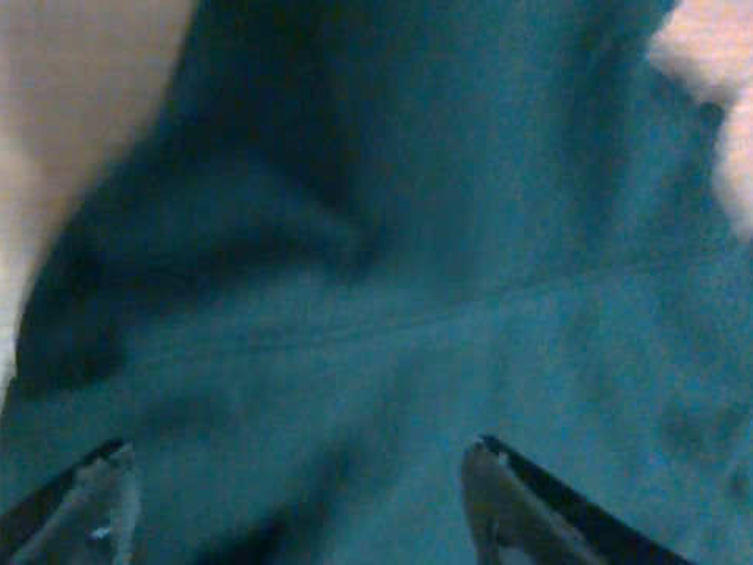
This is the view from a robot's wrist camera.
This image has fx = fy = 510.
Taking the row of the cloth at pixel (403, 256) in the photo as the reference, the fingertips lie below it.
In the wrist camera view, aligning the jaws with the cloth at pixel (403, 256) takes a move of 3.0 cm to the right and 1.5 cm up.
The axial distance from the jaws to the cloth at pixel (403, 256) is 6.4 cm.
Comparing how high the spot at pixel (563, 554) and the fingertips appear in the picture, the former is lower.
